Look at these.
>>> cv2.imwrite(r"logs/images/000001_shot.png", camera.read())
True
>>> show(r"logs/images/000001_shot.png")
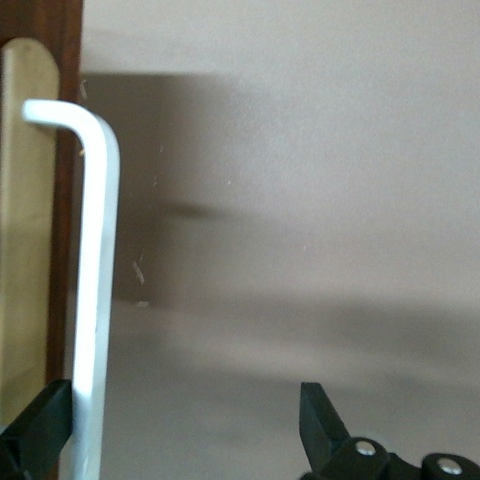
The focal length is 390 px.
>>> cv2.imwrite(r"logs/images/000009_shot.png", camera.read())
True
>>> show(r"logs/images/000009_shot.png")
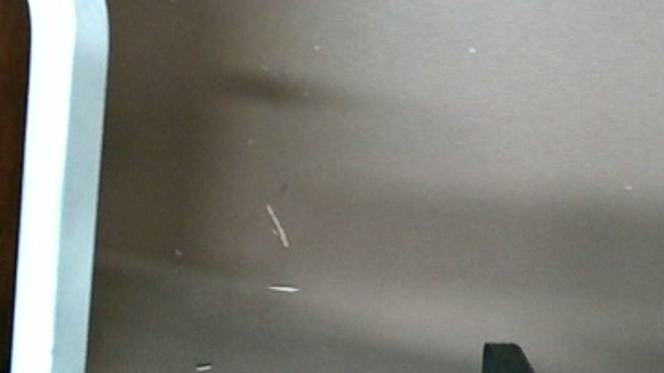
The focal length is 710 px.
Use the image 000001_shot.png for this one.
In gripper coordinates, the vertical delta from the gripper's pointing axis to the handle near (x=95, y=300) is 4.4 cm up.
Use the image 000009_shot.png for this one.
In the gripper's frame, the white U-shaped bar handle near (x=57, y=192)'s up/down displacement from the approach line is 5.1 cm up.
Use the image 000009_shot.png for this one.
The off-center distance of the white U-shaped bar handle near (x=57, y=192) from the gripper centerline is 3.1 cm left.
